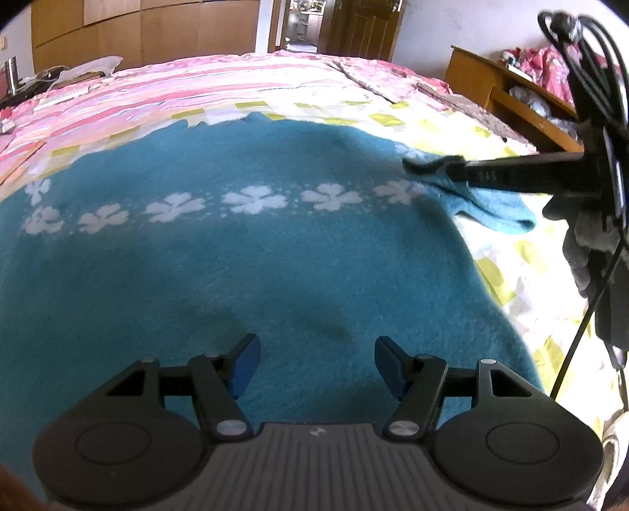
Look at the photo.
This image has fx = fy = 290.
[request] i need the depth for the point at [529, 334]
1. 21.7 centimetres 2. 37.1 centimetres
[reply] 1
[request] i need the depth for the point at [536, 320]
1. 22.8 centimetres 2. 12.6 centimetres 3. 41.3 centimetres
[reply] 1
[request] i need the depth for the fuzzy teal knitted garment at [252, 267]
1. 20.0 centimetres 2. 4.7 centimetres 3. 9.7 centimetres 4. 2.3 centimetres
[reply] 1
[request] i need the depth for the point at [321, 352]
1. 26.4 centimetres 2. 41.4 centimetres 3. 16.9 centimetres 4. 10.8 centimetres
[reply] 3
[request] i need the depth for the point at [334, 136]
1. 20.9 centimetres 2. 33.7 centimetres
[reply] 2
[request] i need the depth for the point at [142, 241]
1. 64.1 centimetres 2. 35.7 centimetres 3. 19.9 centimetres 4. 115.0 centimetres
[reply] 3
